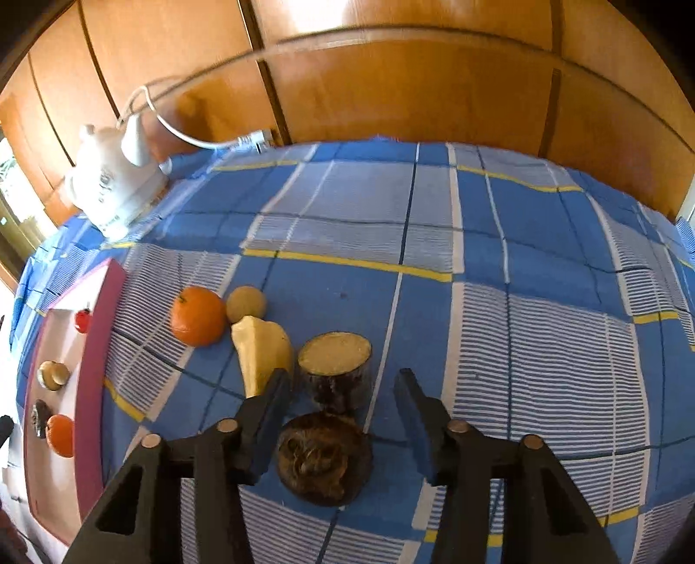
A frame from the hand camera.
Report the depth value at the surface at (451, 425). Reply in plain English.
0.074 meters or so.
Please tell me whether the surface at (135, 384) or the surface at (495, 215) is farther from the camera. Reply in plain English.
The surface at (495, 215) is more distant.
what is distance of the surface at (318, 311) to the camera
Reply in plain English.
Around 0.171 meters.
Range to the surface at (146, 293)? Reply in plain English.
Estimated at 0.200 meters.
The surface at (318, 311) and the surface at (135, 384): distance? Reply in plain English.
0.146 meters or so.
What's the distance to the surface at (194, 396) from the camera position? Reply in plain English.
Close to 0.147 meters.
